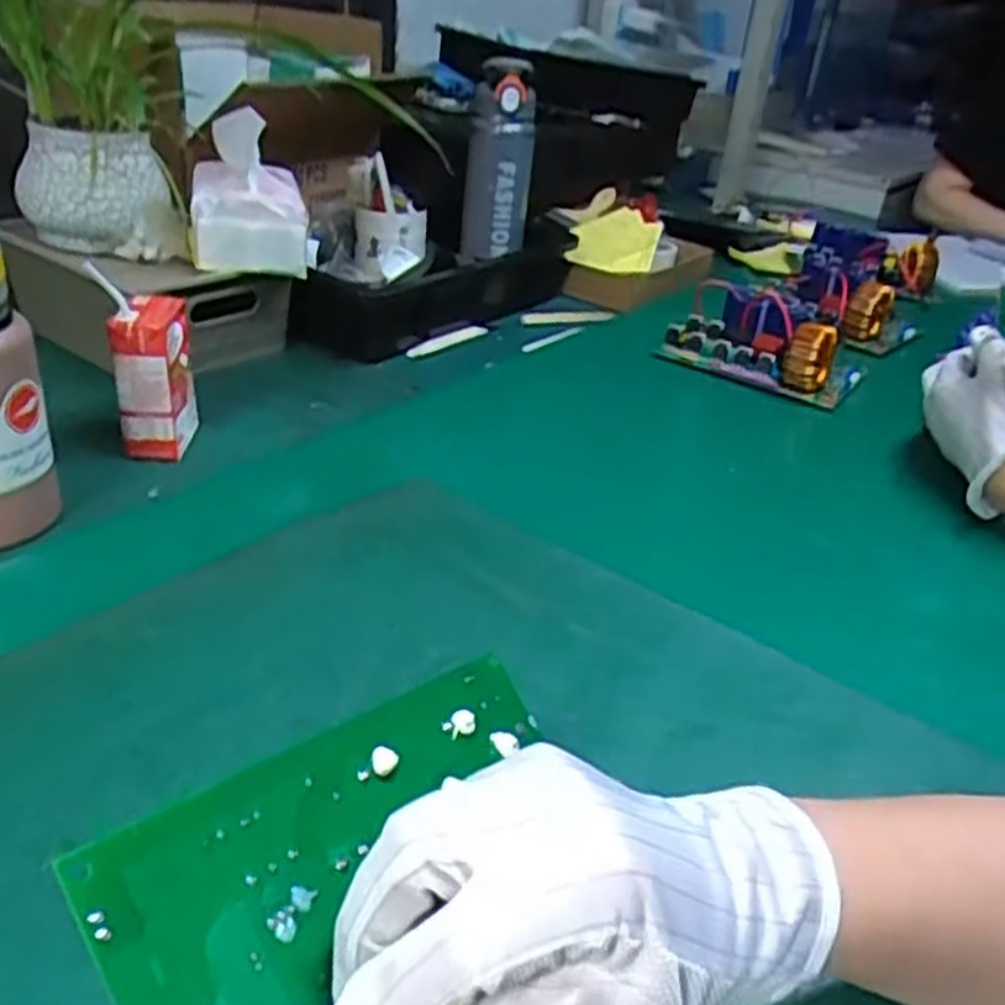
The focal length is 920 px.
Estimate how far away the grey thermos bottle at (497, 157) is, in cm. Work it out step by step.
Opposite edges: (510, 57), (490, 259)
True span ~ 22.7 cm
Span in pixels = sqrt((510 - 490)**2 + (259 - 57)**2) = 203 px
Depth = focal length * true span / span in pixels = 920 * 22.7 / 203 = 102.9 cm
